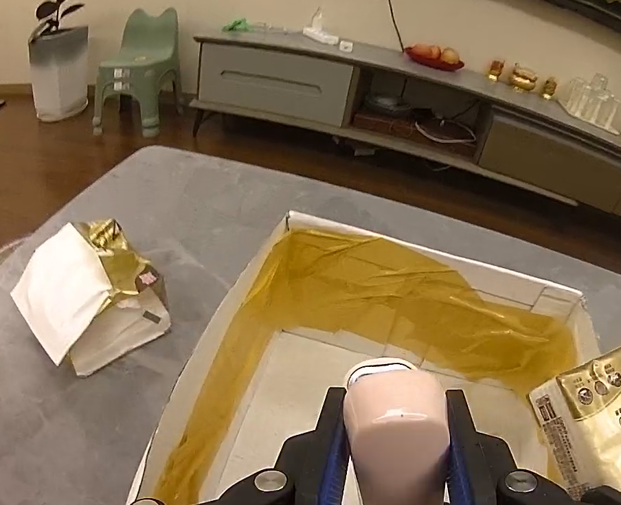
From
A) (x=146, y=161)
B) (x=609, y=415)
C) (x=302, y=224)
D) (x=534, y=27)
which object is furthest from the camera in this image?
(x=534, y=27)

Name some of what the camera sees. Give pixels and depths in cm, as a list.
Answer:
- white gold-lined cardboard box (560, 301): 26.0 cm

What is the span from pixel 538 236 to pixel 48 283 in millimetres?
1532

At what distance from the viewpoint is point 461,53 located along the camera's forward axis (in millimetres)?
1502

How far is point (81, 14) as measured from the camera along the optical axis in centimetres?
177.4

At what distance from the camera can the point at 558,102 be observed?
1461mm

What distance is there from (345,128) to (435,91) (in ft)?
1.506

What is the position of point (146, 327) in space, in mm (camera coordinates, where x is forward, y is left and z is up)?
(330, 138, -58)

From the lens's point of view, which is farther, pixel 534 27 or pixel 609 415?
pixel 534 27

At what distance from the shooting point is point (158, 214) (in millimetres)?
486

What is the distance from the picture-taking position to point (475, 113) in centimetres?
161.2

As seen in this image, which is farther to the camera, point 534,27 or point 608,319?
point 534,27

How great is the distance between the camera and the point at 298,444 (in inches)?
3.59

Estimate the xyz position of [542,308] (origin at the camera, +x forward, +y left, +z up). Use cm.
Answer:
(26.7, -16.5, -3.8)

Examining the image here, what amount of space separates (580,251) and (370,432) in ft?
5.334

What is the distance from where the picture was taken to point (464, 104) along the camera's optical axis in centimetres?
159.2

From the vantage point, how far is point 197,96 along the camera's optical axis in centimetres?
158.4

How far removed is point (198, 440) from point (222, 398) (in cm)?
3.6
